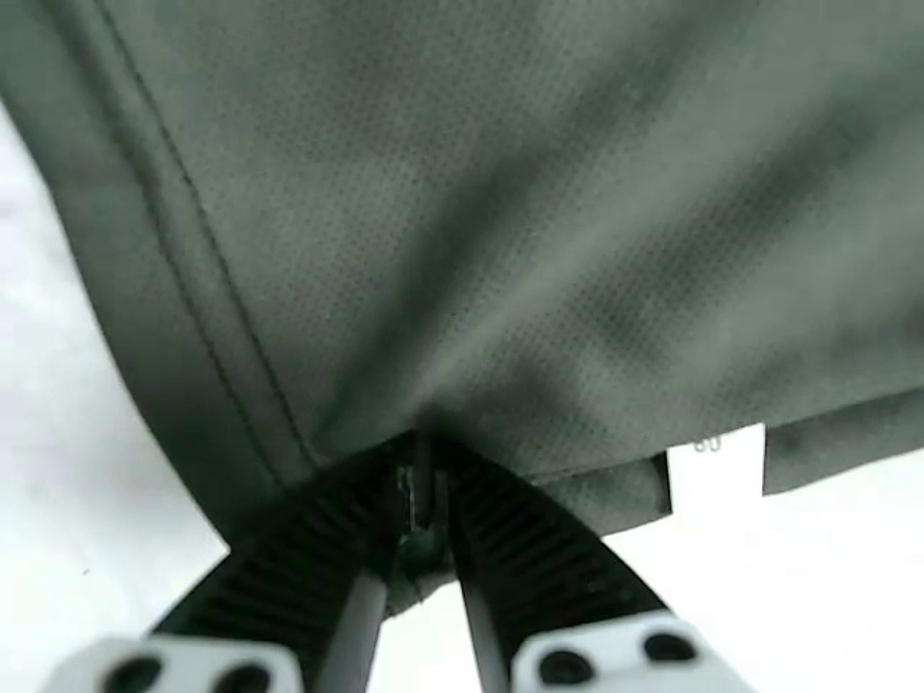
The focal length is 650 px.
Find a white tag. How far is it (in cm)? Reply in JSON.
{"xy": [715, 456], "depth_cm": 12.6}
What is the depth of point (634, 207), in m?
0.108
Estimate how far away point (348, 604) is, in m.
0.085
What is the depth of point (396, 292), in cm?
11.6
